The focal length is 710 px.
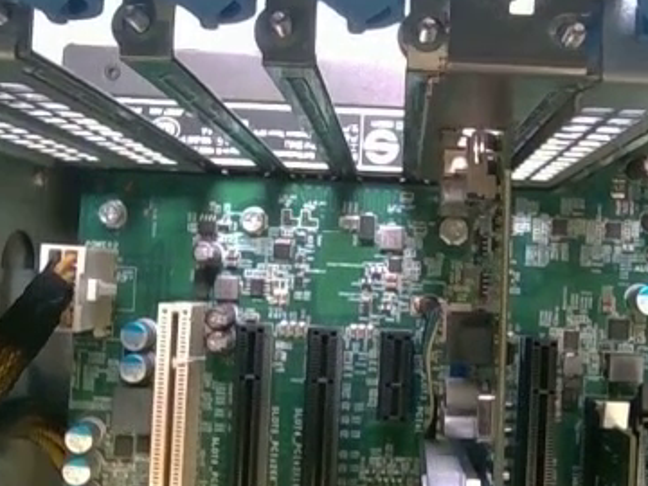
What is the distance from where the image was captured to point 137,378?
20.6 centimetres

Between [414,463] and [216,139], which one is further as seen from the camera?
[414,463]

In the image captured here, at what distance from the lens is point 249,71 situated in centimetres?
12.3

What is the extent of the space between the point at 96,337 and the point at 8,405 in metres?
0.032

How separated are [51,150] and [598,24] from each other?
5.40 inches

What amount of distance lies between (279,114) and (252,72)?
25 mm

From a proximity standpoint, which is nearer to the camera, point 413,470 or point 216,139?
point 216,139

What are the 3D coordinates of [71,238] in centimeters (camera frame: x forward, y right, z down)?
(22.5, -7.7, -0.1)

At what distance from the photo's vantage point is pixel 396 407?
0.197 metres

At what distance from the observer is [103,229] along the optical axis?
216mm

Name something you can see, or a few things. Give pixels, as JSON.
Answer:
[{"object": "gpu", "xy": [468, 359]}]

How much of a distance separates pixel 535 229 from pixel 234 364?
3.76 inches

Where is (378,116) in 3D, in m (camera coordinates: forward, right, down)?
(0.210, 0.017, -0.037)

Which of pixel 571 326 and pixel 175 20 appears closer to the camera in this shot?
pixel 175 20

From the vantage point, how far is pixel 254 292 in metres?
0.210

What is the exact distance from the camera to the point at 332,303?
0.208 m

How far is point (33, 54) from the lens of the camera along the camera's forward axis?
10.9 centimetres

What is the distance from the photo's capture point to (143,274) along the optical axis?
21.4 cm
